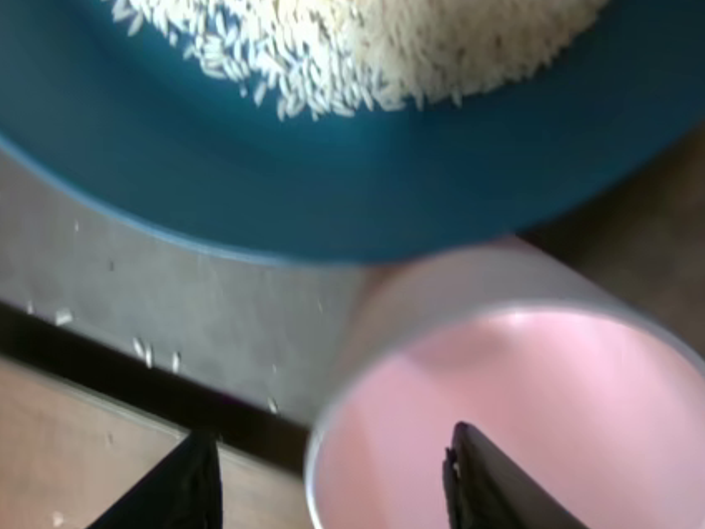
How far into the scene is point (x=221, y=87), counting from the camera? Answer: Around 15.1 centimetres
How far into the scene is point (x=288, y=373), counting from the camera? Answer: Around 18.7 centimetres
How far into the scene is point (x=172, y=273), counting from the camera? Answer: Around 17.5 centimetres
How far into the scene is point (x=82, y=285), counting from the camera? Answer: Around 17.6 centimetres
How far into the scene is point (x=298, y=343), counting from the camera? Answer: Around 18.3 centimetres
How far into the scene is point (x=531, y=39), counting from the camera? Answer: Around 14.8 centimetres
